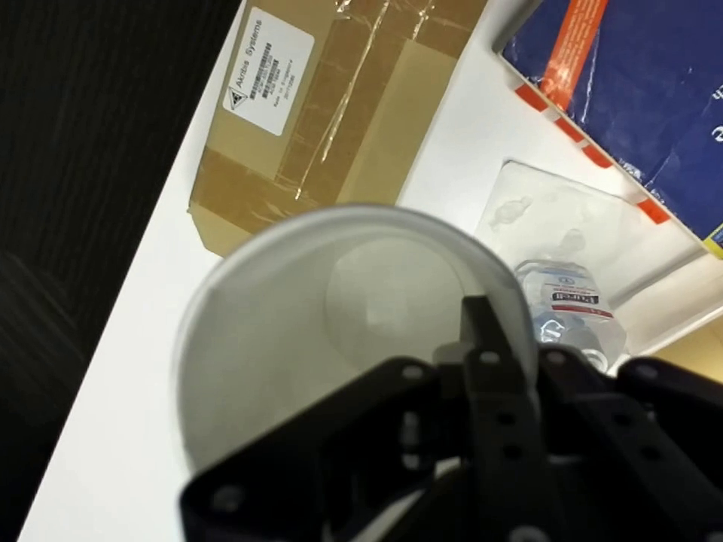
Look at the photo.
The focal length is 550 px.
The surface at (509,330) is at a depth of 144 mm.
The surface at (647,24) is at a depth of 360 mm.
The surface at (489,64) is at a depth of 421 mm.
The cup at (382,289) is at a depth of 203 mm.
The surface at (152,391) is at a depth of 610 mm.
